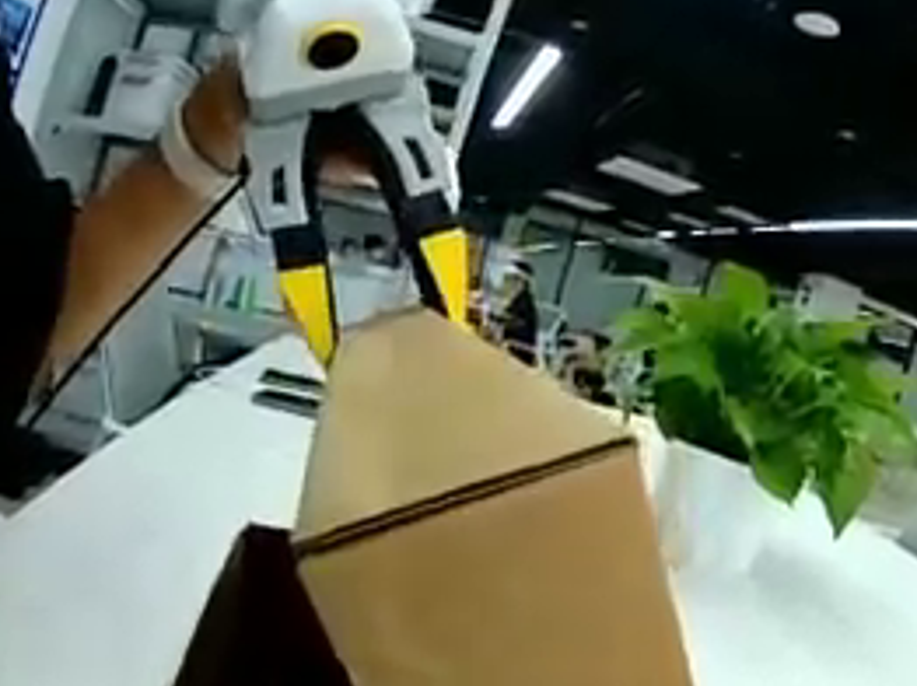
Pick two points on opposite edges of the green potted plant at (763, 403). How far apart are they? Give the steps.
Actual span: about 24.2 cm
Opposite edges: (715, 277), (798, 496)
Apparent span = sqrt((798 - 715)^2 + (496 - 277)^2) = 234 px
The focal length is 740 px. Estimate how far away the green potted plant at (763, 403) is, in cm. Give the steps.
Depth = focal length * actual span / apparent span = 740 * 24.2 / 234 = 76.5 cm
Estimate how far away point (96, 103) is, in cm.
205.9
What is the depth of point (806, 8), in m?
2.783
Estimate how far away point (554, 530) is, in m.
0.085
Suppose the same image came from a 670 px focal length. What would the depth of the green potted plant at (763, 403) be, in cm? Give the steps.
Depth = focal length * actual span / apparent span = 670 * 24.2 / 234 = 69.3 cm
